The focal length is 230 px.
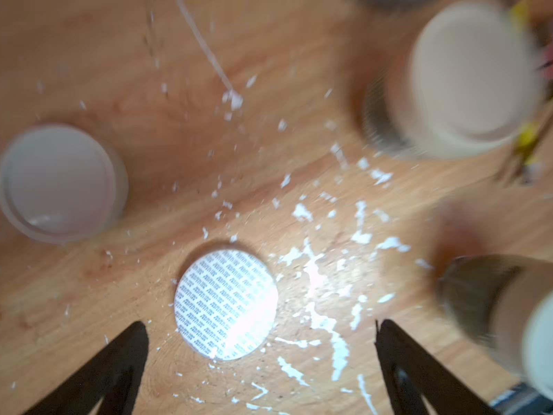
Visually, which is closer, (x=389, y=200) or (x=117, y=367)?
(x=117, y=367)

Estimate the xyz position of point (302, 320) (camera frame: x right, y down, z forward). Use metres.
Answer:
(0.022, 0.094, 0.212)

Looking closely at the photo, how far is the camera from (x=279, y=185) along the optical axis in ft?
0.667

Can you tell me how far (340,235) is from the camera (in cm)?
21.5

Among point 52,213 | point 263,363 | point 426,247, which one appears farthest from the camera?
point 426,247

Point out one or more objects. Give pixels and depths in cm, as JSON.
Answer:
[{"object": "white dotted lid", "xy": [228, 304], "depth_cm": 19.0}]

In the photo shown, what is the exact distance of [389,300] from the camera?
0.226 m

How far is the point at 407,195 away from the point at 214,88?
0.642 feet

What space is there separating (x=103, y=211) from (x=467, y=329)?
11.60 inches

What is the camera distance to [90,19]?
17.0 cm

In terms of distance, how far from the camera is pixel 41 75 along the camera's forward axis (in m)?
0.166

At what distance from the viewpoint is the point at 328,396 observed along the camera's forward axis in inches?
8.62

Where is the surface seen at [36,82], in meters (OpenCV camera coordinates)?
(-0.188, -0.091, 0.166)

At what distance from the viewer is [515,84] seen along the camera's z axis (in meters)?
0.144

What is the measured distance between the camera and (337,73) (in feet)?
0.684

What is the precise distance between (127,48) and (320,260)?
0.761 ft

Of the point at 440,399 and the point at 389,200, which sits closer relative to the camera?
the point at 440,399

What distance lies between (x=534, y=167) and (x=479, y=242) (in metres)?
0.091
